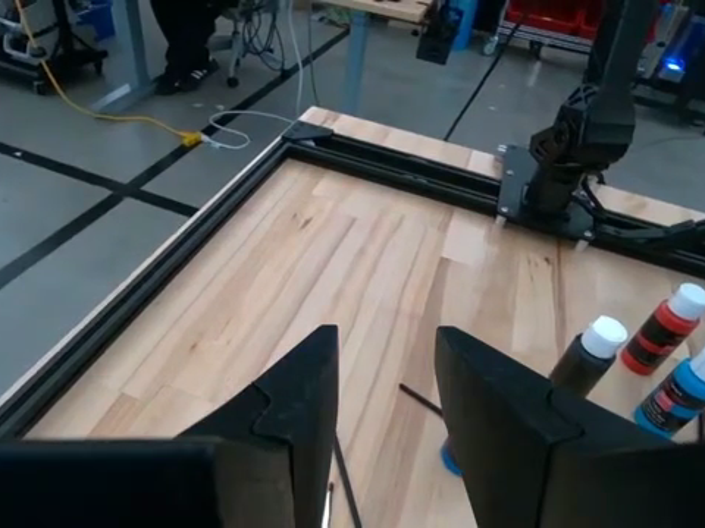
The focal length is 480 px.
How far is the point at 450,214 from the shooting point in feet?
2.083

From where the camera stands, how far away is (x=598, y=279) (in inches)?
22.59

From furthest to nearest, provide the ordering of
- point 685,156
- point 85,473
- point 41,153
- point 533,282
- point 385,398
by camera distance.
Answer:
1. point 685,156
2. point 41,153
3. point 533,282
4. point 385,398
5. point 85,473

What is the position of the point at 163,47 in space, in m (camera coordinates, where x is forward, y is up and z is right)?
(2.891, 1.327, -1.157)

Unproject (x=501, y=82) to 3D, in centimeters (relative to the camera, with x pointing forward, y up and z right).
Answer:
(352.2, 133.8, 110.0)

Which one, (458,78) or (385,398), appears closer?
(385,398)

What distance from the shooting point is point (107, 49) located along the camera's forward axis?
288.8 cm

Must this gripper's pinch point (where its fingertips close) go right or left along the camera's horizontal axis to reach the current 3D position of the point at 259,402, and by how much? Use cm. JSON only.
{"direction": "left", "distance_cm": 2.2}

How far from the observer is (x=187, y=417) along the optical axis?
0.370 metres

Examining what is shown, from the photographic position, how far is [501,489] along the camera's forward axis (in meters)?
0.072

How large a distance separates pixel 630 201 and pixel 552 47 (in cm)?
388.6

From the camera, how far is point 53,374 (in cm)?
36.3

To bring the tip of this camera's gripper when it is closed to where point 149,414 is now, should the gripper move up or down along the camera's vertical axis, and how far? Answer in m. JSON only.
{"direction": "down", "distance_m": 0.098}

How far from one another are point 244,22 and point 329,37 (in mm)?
1209

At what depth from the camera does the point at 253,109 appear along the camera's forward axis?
2.666 meters

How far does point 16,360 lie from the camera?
1.306m

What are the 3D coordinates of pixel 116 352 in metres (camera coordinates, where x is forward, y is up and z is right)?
(0.405, -0.077, -0.203)

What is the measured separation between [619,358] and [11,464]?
1.770ft

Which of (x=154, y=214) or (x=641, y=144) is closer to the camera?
(x=154, y=214)

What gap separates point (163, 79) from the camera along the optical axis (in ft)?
8.763

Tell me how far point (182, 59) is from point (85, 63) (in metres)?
0.552

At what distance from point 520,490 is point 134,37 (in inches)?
116.43

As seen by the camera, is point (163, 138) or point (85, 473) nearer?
point (85, 473)

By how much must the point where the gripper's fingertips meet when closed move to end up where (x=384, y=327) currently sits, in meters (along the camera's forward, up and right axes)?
(0.360, -0.043, 0.022)

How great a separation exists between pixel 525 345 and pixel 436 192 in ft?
0.843

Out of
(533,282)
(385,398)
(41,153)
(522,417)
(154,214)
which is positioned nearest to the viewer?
(522,417)

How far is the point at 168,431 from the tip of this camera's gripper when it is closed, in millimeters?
310
